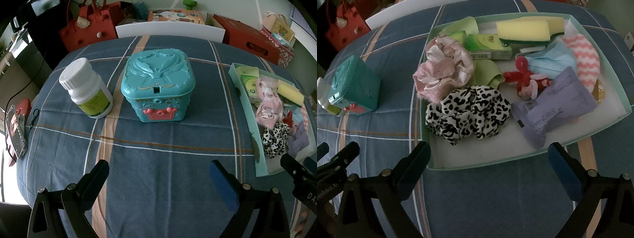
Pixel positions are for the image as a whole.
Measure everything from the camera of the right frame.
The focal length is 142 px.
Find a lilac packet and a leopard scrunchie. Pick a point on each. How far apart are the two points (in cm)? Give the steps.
Lilac packet: pixel (552, 104), depth ≈ 14.0 cm
Leopard scrunchie: pixel (469, 114), depth ≈ 14.1 cm
Gap across the image ≈ 8.8 cm
Depth gap = 14.1 - 14.0 = 0.1 cm
Distance = sqrt(gap across the image^2 + depth gap^2) = sqrt(8.8^2 + 0.1^2) = 8.8 cm
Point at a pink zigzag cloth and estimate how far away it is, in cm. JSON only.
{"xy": [586, 56], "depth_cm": 17.1}
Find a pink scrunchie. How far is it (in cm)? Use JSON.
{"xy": [441, 70], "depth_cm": 13.9}
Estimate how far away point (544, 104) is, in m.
0.143
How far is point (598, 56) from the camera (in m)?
0.170
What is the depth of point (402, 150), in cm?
16.3
